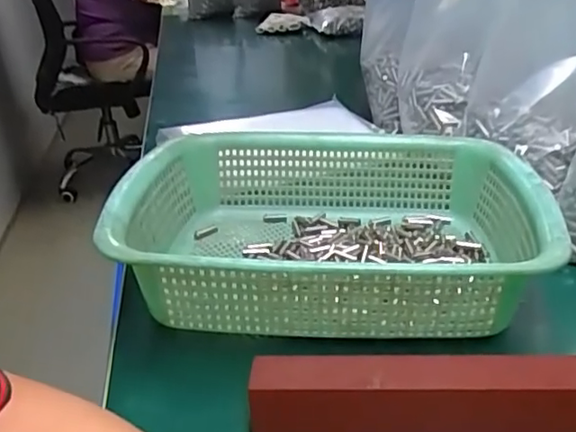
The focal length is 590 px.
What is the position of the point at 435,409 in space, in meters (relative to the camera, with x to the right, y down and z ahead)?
(0.077, 0.101, 0.300)

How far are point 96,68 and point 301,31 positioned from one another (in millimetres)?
1225

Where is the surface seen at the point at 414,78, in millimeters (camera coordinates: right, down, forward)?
(145, -156, 669)

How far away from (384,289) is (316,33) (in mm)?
1149

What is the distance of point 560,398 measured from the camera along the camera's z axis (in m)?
0.29

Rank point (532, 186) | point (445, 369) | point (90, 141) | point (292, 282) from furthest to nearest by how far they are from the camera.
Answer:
1. point (90, 141)
2. point (532, 186)
3. point (292, 282)
4. point (445, 369)

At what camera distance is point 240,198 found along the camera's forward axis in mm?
545

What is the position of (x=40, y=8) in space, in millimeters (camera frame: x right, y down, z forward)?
(-843, -709, 2120)

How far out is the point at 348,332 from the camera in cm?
37.9

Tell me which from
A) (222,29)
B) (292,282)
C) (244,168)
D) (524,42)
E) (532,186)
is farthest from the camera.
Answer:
(222,29)

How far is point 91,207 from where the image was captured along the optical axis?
2480 mm

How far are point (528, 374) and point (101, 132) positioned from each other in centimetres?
237.6

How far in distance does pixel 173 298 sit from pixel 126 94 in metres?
2.18

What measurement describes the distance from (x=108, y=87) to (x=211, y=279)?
2.19 m

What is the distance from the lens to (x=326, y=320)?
37.2 cm

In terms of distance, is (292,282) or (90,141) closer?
(292,282)

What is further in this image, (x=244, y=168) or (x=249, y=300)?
(x=244, y=168)

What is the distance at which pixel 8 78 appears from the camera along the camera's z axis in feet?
7.30

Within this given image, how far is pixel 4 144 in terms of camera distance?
2227mm

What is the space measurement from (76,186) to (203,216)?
214.2 cm

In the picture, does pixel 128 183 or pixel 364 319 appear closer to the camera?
pixel 364 319

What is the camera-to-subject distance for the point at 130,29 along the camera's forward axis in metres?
2.18

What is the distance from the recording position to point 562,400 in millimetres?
292
